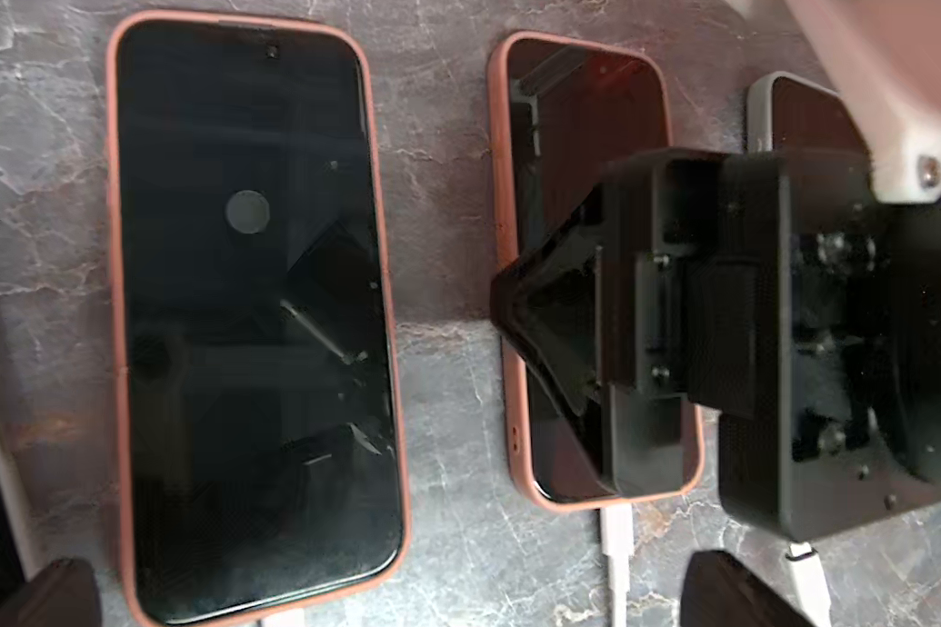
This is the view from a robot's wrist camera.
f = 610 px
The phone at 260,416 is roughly seven centimetres across.
